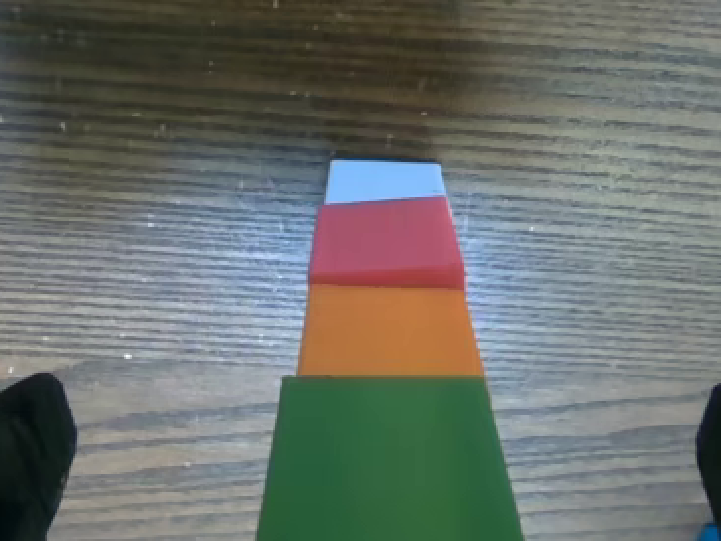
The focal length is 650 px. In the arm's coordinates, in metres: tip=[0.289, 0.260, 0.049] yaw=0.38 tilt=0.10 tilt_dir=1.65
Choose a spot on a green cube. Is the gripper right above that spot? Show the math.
Green cube: at (386, 466)
Spot straight below the gripper: (379, 235)
Gap right in the picture ≈ -0.001 m
Gap up in the picture ≈ 0.011 m, ignoring height (the point only appears below the landing spot because of the viewpoint)
Picture right, in the arm's axes = (cos(yaw), sin(yaw)) = (cos(0.38), sin(0.38)) = (0.929, 0.371)
Picture up, in the arm's axes = (-sin(yaw), cos(yaw)) = (-0.371, 0.929)
Move = gap right × picture right + gap up × picture up = -0.001 × (0.929, 0.371) + 0.011 × (-0.371, 0.929) = (-0.005, 0.010) m
Target = tip + move = (0.289, 0.260) + (-0.005, 0.010) = (0.284, 0.270) m
Distance to move = √((-0.005)² + 0.010²) = 0.011 m
Lined up (within 0.02 m)? 0.011 < 0.02, so yes
